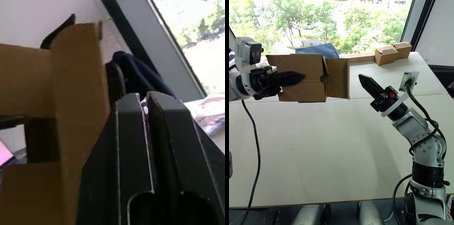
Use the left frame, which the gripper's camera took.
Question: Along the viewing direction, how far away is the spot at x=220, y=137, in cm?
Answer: The spot at x=220, y=137 sits about 62.0 cm away.

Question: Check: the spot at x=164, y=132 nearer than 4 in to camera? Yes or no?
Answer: Yes

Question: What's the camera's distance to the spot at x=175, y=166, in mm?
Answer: 65 mm or so.

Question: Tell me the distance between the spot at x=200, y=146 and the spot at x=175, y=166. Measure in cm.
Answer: Roughly 0.8 cm in a straight line.

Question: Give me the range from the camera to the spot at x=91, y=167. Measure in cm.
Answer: Looks like 6.9 cm.

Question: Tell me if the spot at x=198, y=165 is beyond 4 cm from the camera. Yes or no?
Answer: Yes

